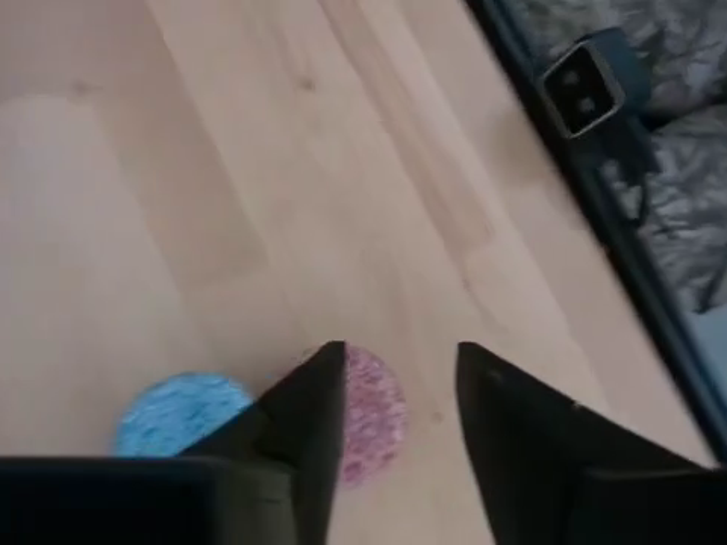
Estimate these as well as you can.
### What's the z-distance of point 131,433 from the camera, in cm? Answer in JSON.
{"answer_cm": 19.3}

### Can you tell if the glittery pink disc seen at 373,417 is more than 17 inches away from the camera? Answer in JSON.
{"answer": false}

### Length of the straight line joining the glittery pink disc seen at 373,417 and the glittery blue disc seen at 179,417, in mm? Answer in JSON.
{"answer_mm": 81}

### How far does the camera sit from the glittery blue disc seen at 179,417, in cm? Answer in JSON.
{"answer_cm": 19.8}

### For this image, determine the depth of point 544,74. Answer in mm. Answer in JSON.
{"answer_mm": 300}

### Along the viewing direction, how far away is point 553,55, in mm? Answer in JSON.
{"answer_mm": 318}

